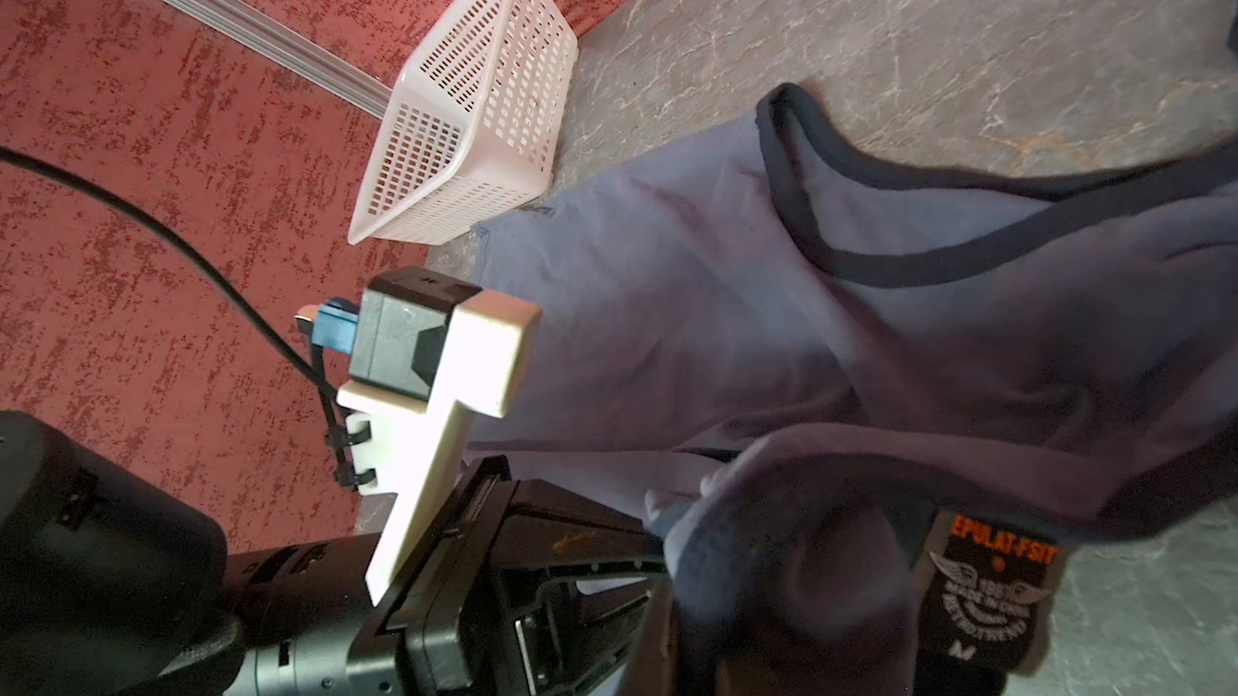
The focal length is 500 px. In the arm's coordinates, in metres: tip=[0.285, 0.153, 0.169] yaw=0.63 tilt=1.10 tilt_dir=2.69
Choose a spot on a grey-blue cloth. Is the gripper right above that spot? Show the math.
Grey-blue cloth: pixel (1056, 356)
Going straight down, the gripper lands at: (943, 586)
Error right in the picture ≈ 0.060 m
Error up in the picture ≈ 0.074 m
Picture right, in the arm's axes = (cos(yaw), sin(yaw)) = (cos(0.63), sin(0.63)) = (0.808, 0.589)
Picture up, in the arm's axes = (-sin(yaw), cos(yaw)) = (-0.589, 0.808)
Move = error right · picture right + error up · picture up = 0.060 · (0.808, 0.589) + 0.074 · (-0.589, 0.808) = (0.005, 0.095) m
Goal = tip + move = (0.285, 0.153) + (0.005, 0.095) = (0.290, 0.248) m
Length of the move = √(0.005² + 0.095²) = 0.095 m
Lined up (within 0.02 m)? 0.095 ≥ 0.02, so no
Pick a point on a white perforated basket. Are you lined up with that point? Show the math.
White perforated basket: pixel (463, 147)
Going straight down, the gripper lands at: (943, 586)
Error right in the picture ≈ -0.287 m
Error up in the picture ≈ 0.319 m
Picture right, in the arm's axes = (cos(yaw), sin(yaw)) = (cos(0.63), sin(0.63)) = (0.808, 0.589)
Picture up, in the arm's axes = (-sin(yaw), cos(yaw)) = (-0.589, 0.808)
Move = error right · picture right + error up · picture up = -0.287 · (0.808, 0.589) + 0.319 · (-0.589, 0.808) = (-0.420, 0.089) m
Goal = tip + move = (0.285, 0.153) + (-0.420, 0.089) = (-0.135, 0.242) m
Length of the move = √((-0.420)² + 0.089²) = 0.429 m
Lined up (within 0.02 m)? 0.429 ≥ 0.02, so no
